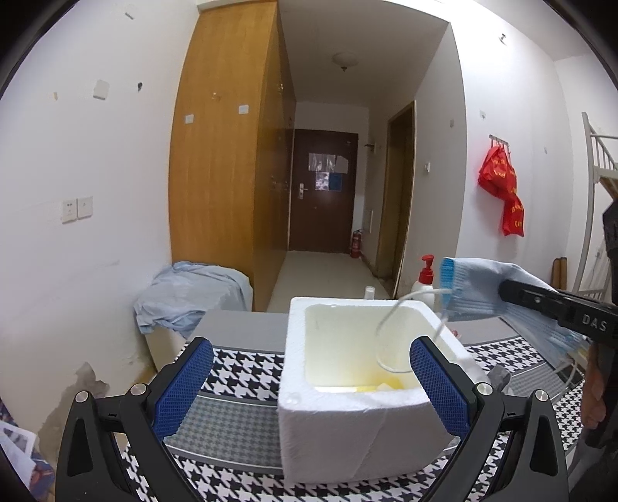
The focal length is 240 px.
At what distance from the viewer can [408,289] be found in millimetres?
2035

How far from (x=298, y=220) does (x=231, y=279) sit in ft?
8.88

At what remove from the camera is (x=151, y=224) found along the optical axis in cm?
114.7

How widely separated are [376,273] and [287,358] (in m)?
2.97

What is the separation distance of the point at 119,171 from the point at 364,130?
3.66 metres

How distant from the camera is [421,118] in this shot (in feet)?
5.36

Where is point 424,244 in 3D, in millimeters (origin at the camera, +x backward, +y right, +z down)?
(-1761, 916, -199)

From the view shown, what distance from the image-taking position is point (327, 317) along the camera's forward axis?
291 mm

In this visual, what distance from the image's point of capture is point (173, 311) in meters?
1.00

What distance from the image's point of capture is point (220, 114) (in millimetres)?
1140

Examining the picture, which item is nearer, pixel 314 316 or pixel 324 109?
pixel 314 316

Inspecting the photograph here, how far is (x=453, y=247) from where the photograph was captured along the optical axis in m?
1.35

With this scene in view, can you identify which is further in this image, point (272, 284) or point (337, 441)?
point (272, 284)

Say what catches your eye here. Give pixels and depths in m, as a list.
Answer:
- white foam box (347, 421): 0.138 m

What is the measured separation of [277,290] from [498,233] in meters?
2.10

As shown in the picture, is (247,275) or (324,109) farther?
(324,109)

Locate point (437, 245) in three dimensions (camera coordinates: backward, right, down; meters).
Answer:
(-1.566, 0.926, -0.169)

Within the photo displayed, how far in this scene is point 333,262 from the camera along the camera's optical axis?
3550 millimetres
